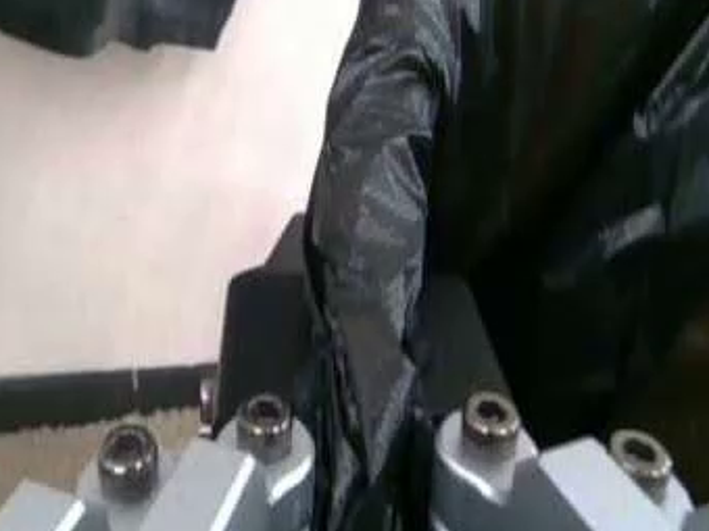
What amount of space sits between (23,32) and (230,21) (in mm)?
230

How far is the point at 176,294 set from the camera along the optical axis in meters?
0.666

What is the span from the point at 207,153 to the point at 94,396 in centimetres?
23.5

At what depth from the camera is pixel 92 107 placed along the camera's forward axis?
49.0 centimetres

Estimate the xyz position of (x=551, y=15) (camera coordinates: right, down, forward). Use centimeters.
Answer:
(4.2, -4.0, 15.0)

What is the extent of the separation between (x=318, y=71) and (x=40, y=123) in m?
0.254

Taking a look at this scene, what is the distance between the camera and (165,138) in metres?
0.550

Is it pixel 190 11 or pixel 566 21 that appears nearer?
pixel 566 21

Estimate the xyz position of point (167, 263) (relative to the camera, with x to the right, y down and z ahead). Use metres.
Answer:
(-0.179, -0.001, 0.634)

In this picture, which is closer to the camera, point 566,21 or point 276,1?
point 566,21

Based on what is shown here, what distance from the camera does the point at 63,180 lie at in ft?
1.668

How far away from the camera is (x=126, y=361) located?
0.675 metres

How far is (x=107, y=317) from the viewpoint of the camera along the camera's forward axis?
2.045 ft

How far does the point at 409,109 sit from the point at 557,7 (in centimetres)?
5.4

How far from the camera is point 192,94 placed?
54.4 cm

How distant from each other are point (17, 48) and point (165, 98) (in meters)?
0.124

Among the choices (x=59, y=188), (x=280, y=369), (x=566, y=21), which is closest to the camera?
(x=280, y=369)

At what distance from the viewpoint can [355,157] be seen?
0.368 feet

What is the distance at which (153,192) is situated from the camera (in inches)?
22.60

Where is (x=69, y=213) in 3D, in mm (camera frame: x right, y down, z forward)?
(-232, -32, 528)

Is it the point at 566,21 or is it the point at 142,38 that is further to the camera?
the point at 142,38

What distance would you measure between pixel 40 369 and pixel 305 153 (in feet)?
0.979

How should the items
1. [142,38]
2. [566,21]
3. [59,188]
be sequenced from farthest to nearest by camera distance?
1. [59,188]
2. [142,38]
3. [566,21]
